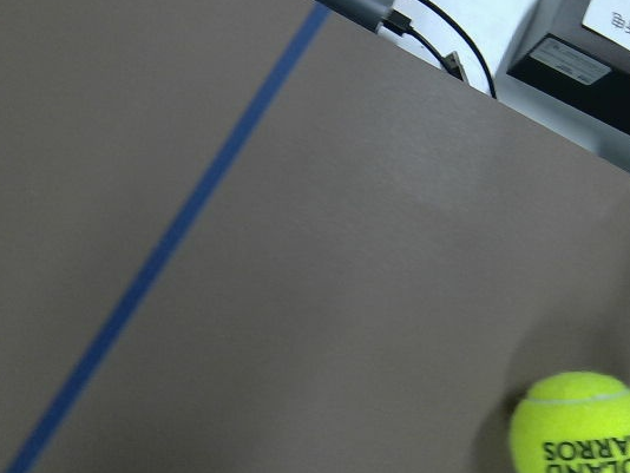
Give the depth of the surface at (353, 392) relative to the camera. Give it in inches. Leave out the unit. 11.9
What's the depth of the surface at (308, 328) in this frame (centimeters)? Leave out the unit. 30.4
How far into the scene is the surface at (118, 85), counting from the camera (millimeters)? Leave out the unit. 315
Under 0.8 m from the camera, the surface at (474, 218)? yes
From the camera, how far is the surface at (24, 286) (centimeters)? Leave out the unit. 29.8
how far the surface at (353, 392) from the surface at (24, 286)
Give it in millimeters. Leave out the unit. 188
